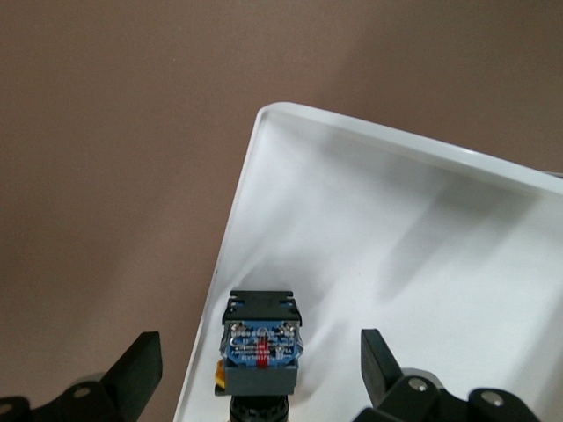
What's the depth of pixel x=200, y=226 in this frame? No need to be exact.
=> 0.38 m
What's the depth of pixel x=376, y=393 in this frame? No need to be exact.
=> 0.12 m
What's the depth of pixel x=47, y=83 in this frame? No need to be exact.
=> 0.33 m
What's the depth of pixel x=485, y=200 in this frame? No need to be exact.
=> 0.24 m
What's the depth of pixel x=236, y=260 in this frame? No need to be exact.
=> 0.27 m
